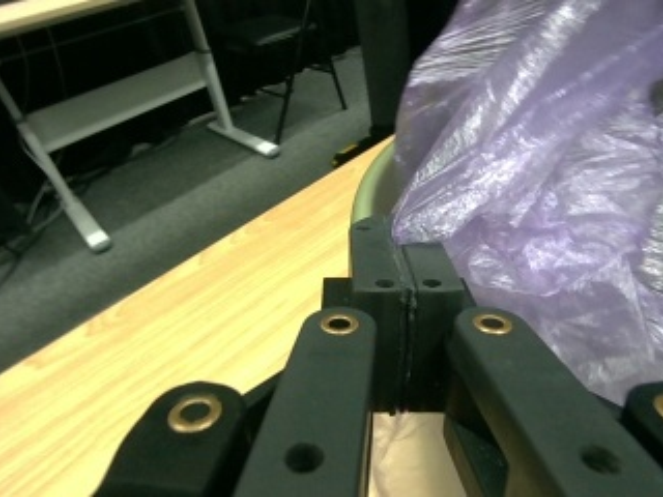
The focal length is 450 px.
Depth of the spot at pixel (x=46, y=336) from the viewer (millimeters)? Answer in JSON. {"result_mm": 1321}
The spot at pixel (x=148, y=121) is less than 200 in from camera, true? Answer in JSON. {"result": true}
